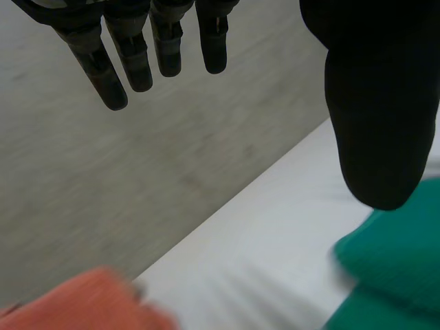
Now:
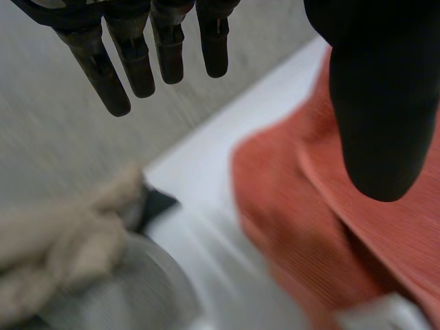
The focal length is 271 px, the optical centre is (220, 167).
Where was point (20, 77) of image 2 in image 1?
[36, 181]
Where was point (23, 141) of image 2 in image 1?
[30, 242]
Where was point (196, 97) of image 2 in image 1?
[203, 189]
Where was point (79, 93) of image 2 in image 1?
[89, 192]
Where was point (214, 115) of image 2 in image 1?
[222, 206]
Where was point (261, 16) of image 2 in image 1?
[265, 110]
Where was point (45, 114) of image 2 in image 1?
[55, 214]
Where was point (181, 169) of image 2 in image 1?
[185, 273]
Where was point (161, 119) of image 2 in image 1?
[169, 213]
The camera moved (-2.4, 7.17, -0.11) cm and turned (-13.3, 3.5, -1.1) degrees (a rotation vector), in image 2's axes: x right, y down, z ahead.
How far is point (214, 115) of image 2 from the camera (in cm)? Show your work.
In image 1: (222, 206)
Lens distortion: small
Corrected for the turn = (222, 206) rotated by (13.3, -3.5, 1.1) degrees = (205, 143)
Parallax in y = 143 - 115 = 28 px
Pixels from centre = 143 - 167 = -24 px
Depth = (focal length · move down - pixels from centre · move ahead) / parallax = (271 · 7.17 - (-24) · (-0.11)) / 28 = (1943.07 - 2.64) / 28 = 1940.43 / 28 = 69.3 cm
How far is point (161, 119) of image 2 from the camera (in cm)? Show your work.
In image 1: (169, 213)
Lens distortion: small
Corrected for the turn = (169, 213) rotated by (13.3, -3.5, 1.1) degrees = (152, 149)
Parallax in y = 149 - 119 = 30 px
Pixels from centre = 149 - 167 = -18 px
Depth = (focal length · move down - pixels from centre · move ahead) / parallax = (271 · 7.17 - (-18) · (-0.11)) / 30 = (1943.07 - 1.98) / 30 = 1941.09 / 30 = 64.7 cm
